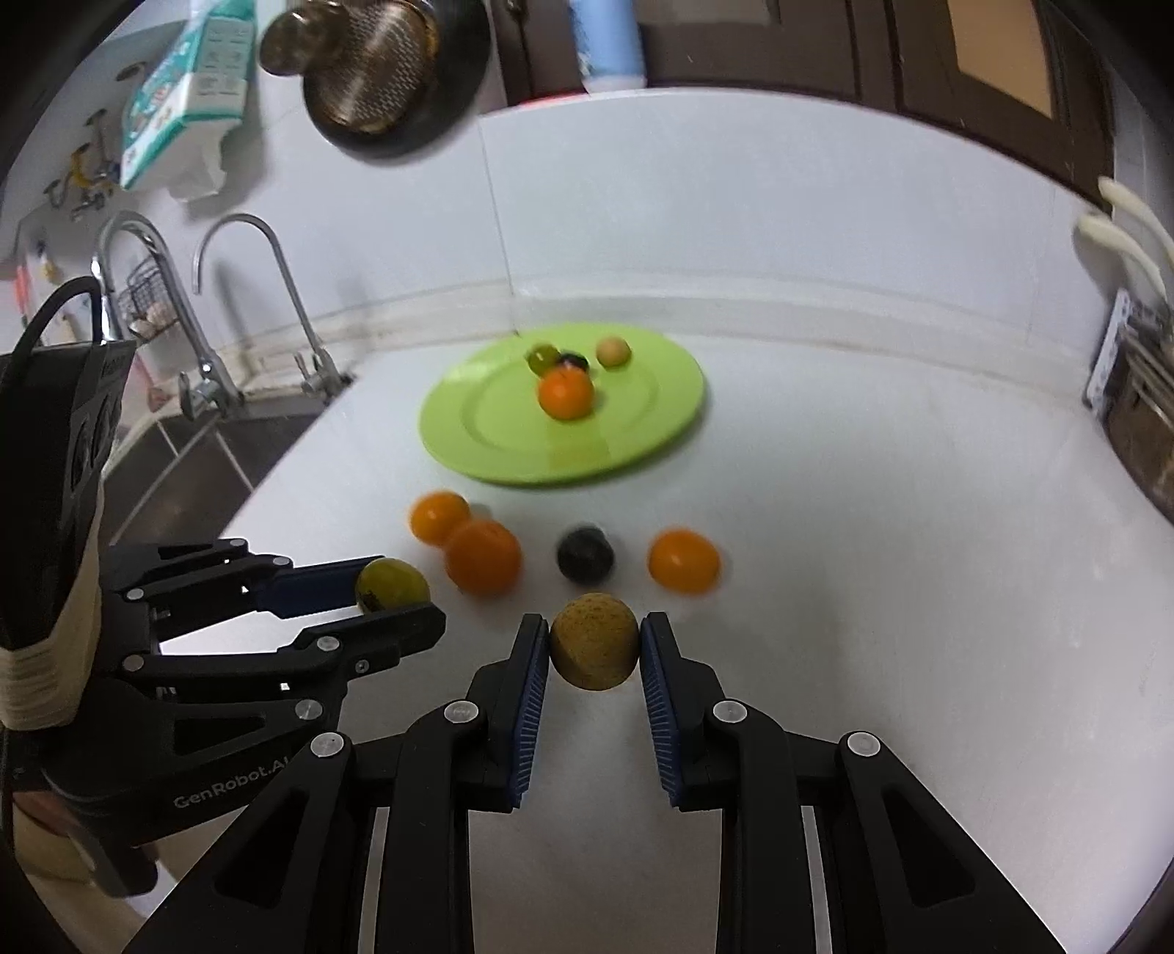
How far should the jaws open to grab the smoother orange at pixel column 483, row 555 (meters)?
Around 0.038m, I'd say.

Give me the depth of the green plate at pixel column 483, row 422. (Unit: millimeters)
About 334mm.

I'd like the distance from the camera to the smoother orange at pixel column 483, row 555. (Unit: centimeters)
About 21.0cm from the camera.

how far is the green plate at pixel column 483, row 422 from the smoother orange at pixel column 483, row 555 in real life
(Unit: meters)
0.155m

